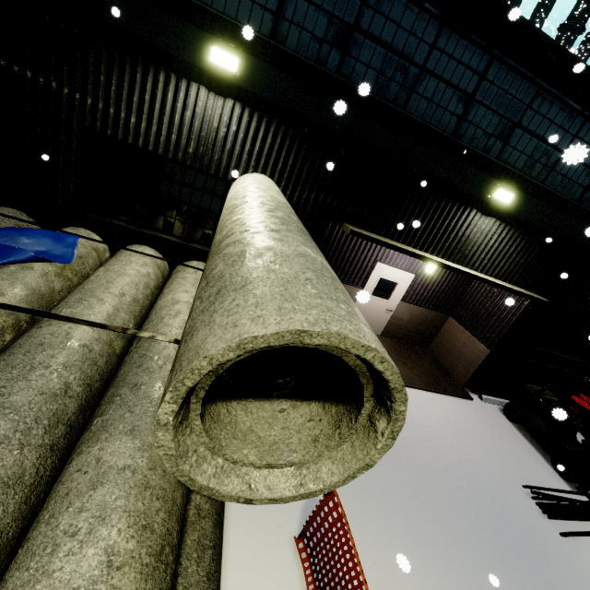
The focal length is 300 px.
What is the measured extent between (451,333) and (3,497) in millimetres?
11242

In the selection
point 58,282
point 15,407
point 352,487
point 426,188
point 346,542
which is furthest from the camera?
point 426,188

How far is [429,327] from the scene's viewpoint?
10742mm

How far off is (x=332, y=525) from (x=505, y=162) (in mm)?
7554

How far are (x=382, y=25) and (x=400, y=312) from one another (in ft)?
25.2

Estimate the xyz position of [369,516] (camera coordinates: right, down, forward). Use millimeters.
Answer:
(1163, 3476, 4625)

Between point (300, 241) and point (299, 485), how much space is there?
1472 millimetres

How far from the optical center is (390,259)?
30.2ft

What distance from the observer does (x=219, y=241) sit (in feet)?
7.70

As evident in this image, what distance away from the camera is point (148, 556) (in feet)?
6.42

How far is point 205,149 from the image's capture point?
536 centimetres

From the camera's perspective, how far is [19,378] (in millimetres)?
2586

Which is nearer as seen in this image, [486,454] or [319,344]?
[319,344]

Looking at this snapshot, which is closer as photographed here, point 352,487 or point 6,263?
point 6,263

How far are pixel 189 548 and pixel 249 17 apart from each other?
7076 mm

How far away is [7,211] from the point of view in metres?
5.02

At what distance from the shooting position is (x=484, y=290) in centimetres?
959

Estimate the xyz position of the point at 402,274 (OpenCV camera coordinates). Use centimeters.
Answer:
(348, -67, 955)

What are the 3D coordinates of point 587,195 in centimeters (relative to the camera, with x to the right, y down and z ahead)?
(703, -238, 709)

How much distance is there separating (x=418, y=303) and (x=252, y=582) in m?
8.80

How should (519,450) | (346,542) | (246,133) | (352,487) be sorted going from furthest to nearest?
1. (519,450)
2. (246,133)
3. (352,487)
4. (346,542)

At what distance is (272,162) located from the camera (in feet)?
18.4

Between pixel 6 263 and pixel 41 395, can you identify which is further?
pixel 6 263
